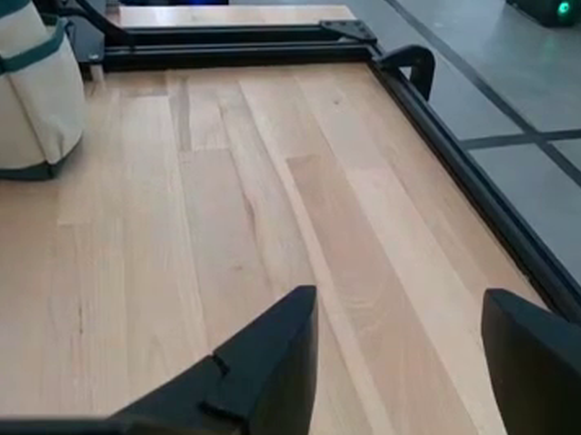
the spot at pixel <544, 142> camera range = 214 cm
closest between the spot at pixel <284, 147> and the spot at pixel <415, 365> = the spot at pixel <415, 365>
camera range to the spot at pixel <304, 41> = 68 cm
